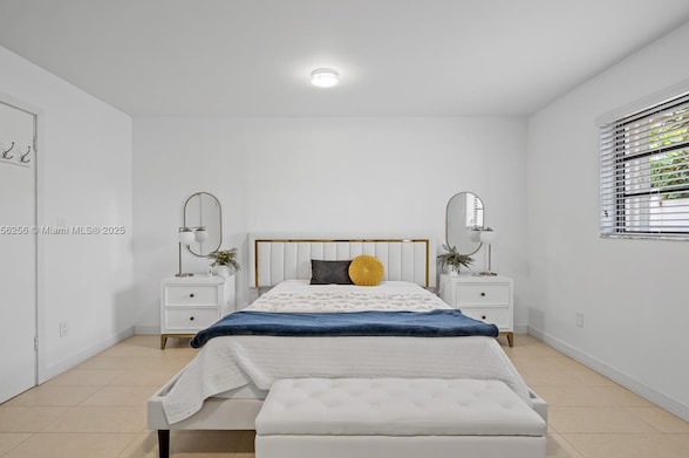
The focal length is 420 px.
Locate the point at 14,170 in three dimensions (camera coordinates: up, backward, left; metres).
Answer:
(0.43, -3.12, 2.45)

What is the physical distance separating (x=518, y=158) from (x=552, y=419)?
309 centimetres

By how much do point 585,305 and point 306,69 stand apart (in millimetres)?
3193

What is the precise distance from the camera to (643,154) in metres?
3.06

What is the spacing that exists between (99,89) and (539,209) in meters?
4.62

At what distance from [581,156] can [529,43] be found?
4.67 ft

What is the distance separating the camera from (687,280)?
103 inches

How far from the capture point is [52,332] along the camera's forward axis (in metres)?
3.49

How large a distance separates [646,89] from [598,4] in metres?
0.99

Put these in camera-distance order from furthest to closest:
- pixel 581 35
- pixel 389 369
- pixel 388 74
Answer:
pixel 388 74 → pixel 581 35 → pixel 389 369

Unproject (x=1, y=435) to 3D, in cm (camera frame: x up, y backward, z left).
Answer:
(-123, -250, 205)

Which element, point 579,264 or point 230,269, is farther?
point 230,269

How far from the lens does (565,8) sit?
7.94 feet

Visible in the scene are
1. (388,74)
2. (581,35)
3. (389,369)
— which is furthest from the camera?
(388,74)

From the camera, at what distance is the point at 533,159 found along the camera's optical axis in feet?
15.4

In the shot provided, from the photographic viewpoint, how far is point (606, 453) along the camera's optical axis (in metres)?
2.23

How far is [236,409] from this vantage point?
2.23 metres

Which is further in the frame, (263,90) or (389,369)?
(263,90)

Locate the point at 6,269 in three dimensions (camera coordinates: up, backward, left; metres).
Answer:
(-0.30, -3.02, 2.43)

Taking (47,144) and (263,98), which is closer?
(47,144)

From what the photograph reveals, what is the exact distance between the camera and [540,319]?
451cm

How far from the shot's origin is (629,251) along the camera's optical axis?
3.15 metres

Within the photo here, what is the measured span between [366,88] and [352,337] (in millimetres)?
2397
